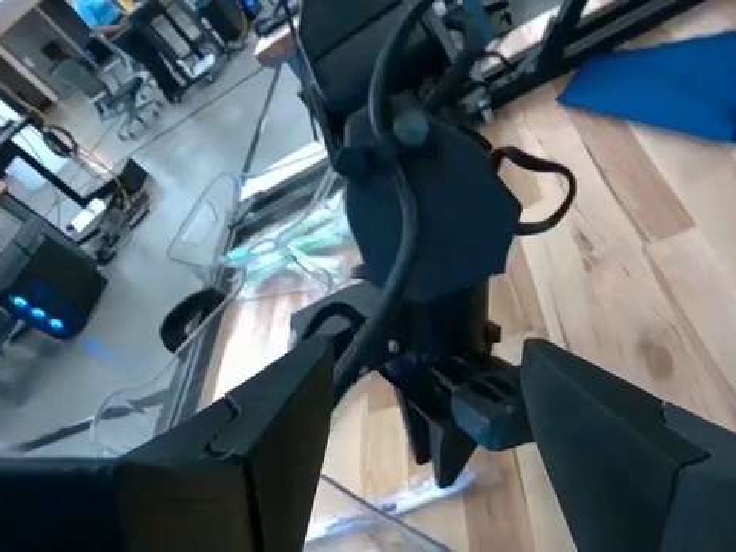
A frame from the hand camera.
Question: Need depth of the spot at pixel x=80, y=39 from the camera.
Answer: 5.46 m

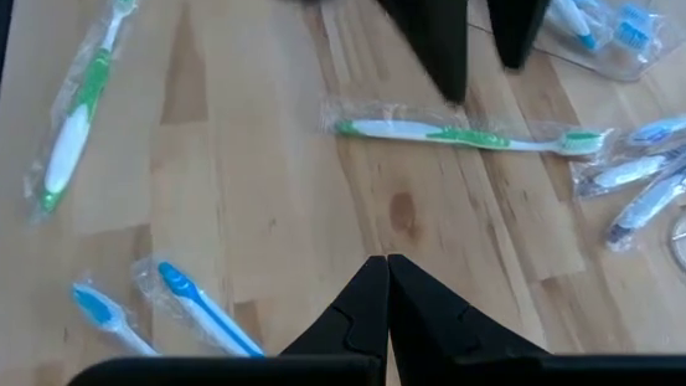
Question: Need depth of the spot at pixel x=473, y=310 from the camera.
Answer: 0.07 m

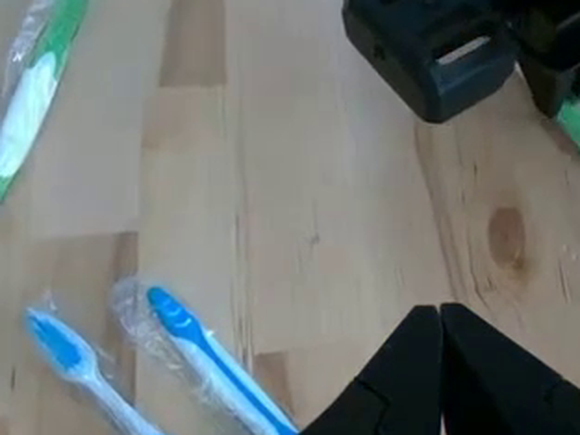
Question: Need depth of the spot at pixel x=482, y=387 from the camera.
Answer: 0.07 m

